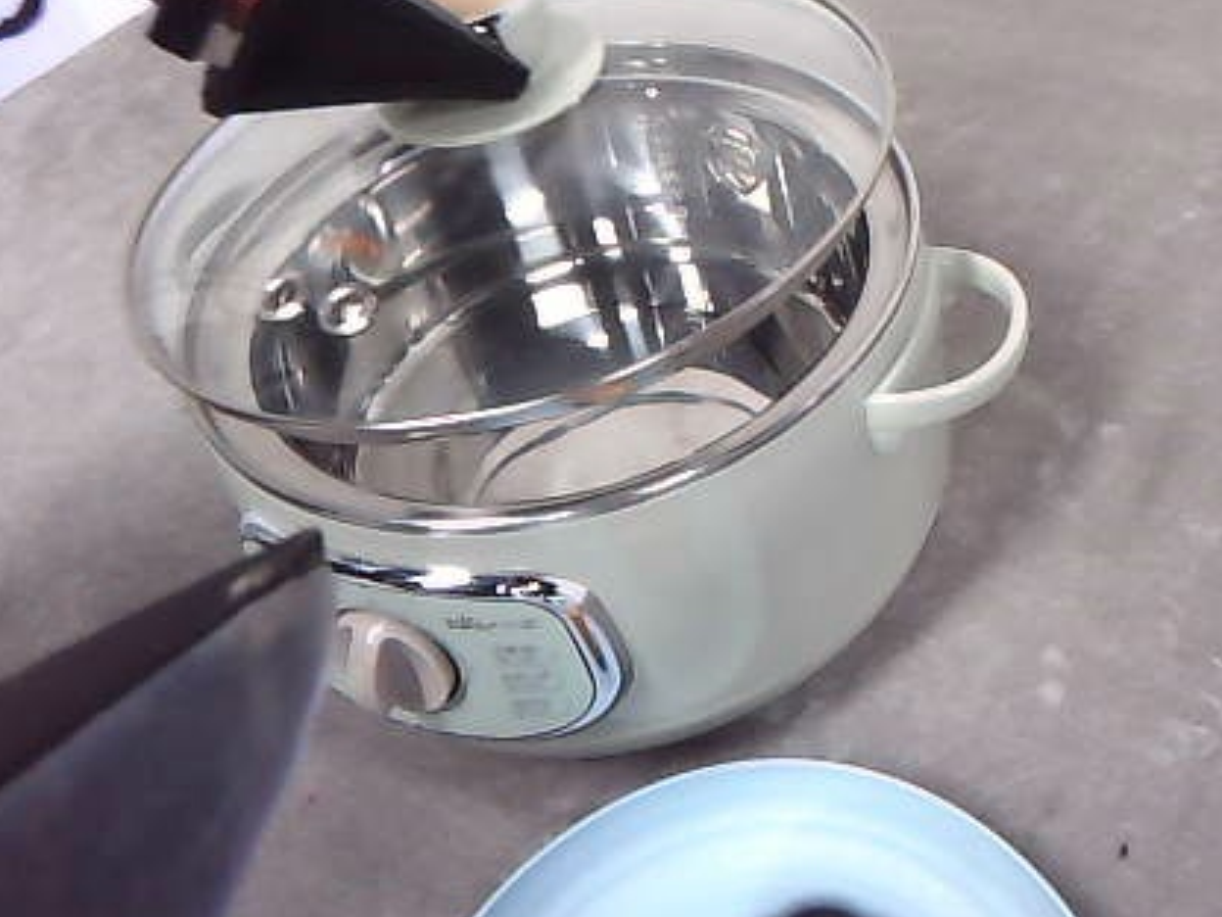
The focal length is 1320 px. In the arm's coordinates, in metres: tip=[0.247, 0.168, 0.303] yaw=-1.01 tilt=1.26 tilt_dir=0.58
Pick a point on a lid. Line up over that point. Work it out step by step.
Lid: at (339, 263)
Going straight down, the gripper lands: below the image
Gap right in the image: about -0.172 m
Gap up in the image: about 0.284 m
Image right, in the arm's axes = (cos(yaw), sin(yaw)) = (cos(-1.01), sin(-1.01)) = (0.532, -0.847)
Image up, in the arm's axes = (-sin(yaw), cos(yaw)) = (0.847, 0.532)
Move = gap right * image right + gap up * image up = -0.172 * (0.532, -0.847) + 0.284 * (0.847, 0.532) = (0.149, 0.297) m
Goal = tip + move = (0.247, 0.168) + (0.149, 0.297) = (0.396, 0.465) m
Distance to move = sqrt(0.149^2 + 0.297^2) = 0.332 m
Lined up before moving (within 0.02 m)? 0.332 >= 0.02, so no
